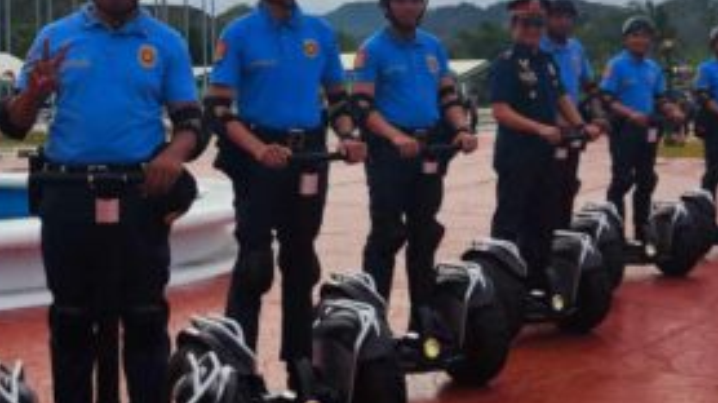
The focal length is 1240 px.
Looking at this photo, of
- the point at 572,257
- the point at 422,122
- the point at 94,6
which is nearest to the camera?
the point at 94,6

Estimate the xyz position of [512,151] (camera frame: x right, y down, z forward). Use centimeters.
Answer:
(90, -30, 744)

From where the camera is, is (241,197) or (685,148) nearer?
(241,197)

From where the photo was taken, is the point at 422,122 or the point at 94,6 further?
the point at 422,122

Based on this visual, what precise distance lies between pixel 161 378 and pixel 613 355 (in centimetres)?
363

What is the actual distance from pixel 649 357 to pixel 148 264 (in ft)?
12.7

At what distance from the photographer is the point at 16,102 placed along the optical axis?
3.86m

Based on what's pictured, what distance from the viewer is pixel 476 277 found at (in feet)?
20.1

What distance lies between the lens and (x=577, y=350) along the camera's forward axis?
7327 millimetres

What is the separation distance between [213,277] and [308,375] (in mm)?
4648

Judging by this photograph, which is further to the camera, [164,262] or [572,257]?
[572,257]

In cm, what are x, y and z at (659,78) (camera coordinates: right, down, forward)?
(262, -108, 1108)

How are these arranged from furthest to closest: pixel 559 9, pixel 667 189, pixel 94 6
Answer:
pixel 667 189 → pixel 559 9 → pixel 94 6

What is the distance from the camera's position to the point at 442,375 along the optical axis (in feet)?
21.5

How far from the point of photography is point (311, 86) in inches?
207

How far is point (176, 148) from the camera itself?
396 cm

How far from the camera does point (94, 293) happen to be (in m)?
4.01

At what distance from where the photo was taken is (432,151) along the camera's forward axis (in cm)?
602

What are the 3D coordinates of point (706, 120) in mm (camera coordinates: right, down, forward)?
(3159, -753, 11624)

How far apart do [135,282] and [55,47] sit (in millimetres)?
816

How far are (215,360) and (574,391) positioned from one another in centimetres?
260

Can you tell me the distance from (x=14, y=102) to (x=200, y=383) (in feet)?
3.61

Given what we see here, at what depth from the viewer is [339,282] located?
18.2ft
